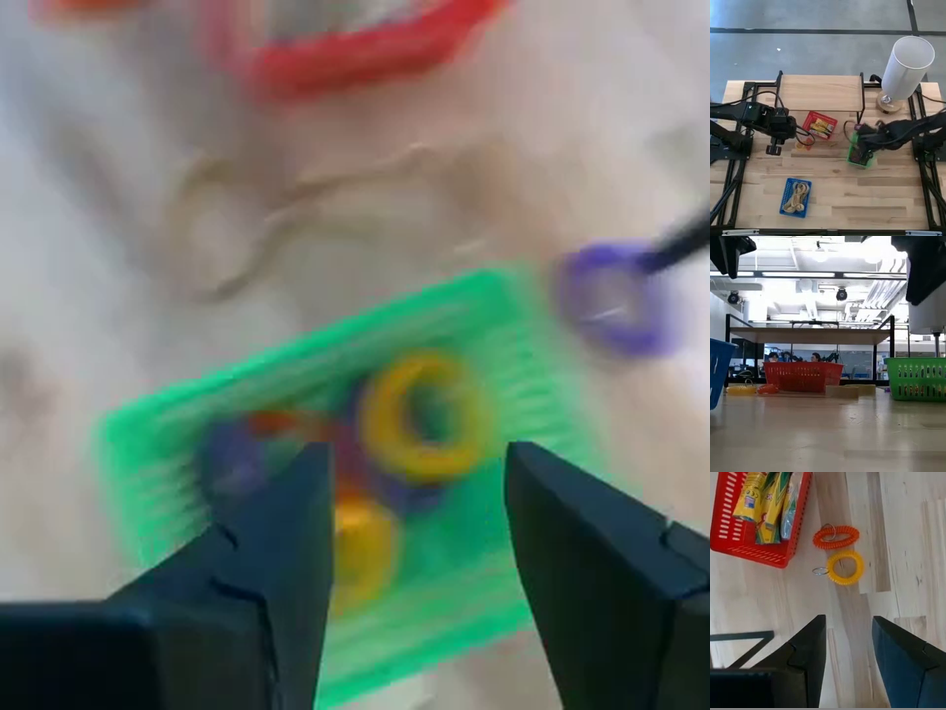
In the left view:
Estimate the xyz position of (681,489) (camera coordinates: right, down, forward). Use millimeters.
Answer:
(136, 56, 261)

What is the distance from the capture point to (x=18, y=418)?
261 millimetres

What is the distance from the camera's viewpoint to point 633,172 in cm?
27.8

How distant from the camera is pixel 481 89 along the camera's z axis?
0.282 meters

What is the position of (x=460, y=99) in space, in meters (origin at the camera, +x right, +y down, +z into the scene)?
(0.047, -0.113, 0.281)

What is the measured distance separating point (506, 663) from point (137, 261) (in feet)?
0.731

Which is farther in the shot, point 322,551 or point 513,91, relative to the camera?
point 513,91

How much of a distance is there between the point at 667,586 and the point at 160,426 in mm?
228

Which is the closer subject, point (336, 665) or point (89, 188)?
point (336, 665)

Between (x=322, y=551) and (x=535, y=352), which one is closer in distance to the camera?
(x=322, y=551)

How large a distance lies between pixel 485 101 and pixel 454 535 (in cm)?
18.8

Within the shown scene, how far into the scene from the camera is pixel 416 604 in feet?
0.834

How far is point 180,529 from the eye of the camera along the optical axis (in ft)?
0.841

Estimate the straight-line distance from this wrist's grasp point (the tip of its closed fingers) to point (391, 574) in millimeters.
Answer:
163

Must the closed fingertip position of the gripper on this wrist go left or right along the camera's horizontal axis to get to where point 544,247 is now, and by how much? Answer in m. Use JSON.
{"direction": "right", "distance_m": 0.069}

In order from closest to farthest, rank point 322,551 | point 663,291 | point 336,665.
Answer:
point 322,551 → point 336,665 → point 663,291

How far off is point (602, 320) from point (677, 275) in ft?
0.130

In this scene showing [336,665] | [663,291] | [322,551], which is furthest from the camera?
[663,291]

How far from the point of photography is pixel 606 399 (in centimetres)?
26.6

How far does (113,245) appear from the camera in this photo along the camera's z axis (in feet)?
0.889

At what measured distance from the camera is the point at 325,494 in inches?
3.36

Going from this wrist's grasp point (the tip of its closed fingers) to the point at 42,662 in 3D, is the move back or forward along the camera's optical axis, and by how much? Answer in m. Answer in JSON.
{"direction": "back", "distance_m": 0.073}

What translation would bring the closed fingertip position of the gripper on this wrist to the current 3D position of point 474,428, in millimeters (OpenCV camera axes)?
(36, 12, 152)

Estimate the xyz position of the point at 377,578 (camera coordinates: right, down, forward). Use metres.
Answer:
(0.009, 0.089, 0.255)

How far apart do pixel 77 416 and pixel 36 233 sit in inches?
3.14

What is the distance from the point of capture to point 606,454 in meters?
0.263

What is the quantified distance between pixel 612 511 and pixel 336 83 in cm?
25.0
